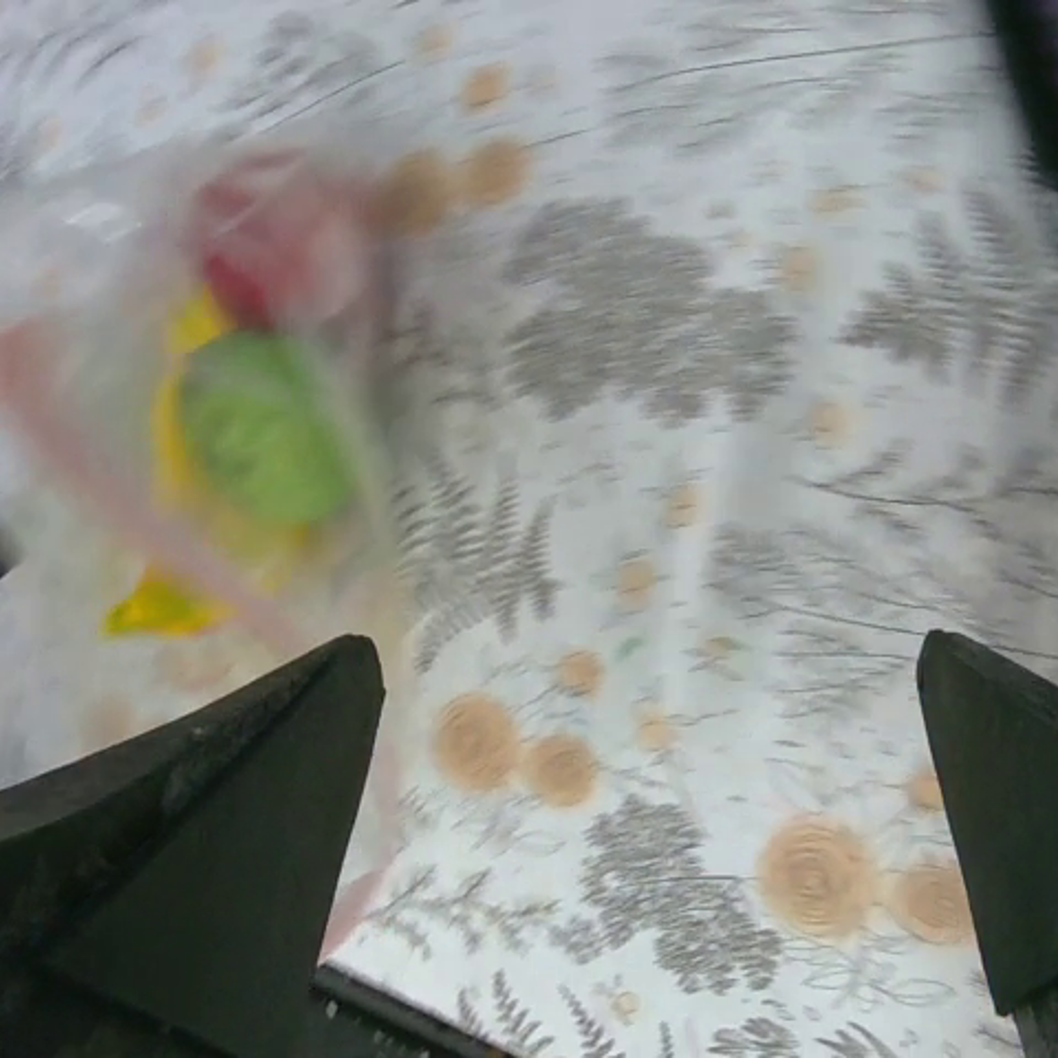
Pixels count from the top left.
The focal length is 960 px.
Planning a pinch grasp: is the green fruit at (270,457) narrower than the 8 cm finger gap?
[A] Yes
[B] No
A
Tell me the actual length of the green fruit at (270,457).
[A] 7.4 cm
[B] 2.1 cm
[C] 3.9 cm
A
